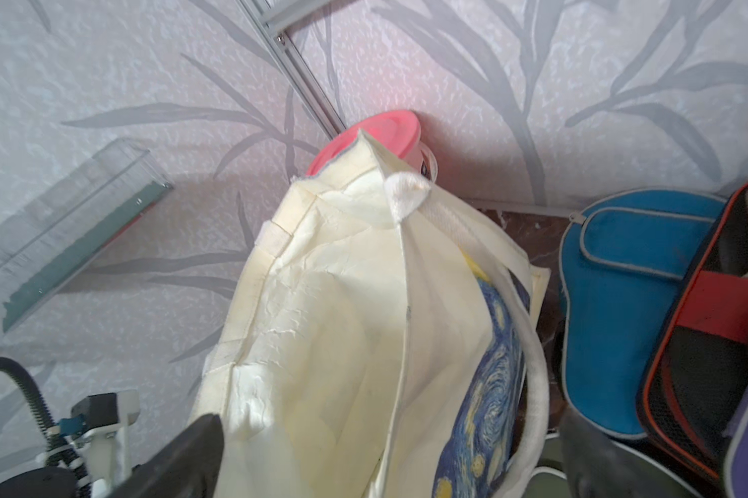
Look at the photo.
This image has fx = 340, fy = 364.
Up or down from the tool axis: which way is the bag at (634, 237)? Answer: down
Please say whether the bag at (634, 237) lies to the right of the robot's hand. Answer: yes
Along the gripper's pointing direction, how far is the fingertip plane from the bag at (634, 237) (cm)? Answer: 28.3 cm
